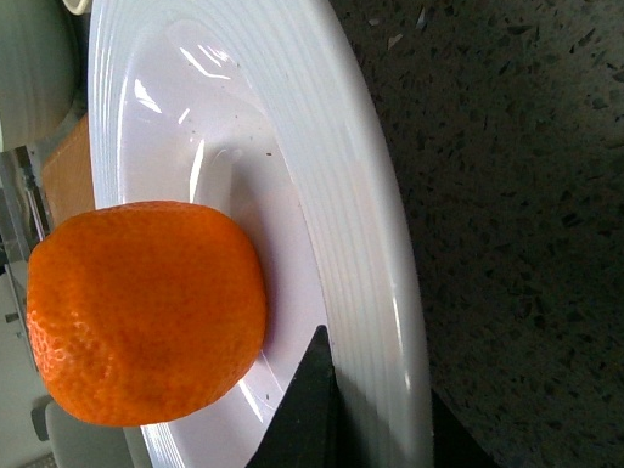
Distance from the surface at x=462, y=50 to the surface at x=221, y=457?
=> I'd say 15.8 centimeters.
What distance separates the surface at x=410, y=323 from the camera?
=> Looks like 6.0 centimeters.
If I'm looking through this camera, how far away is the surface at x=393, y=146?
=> The depth is 11.4 centimeters.
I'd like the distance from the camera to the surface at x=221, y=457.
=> I'd estimate 17.9 centimeters.
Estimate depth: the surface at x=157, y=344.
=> About 12.0 centimeters.
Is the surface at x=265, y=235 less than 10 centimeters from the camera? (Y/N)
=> N
